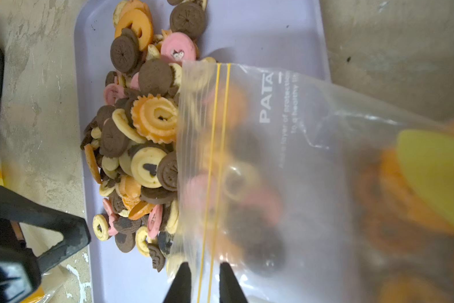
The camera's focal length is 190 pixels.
Query: Is the fingertip distance to the tray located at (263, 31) shorter than 100 millimetres?
1: No 2: Yes
Result: 1
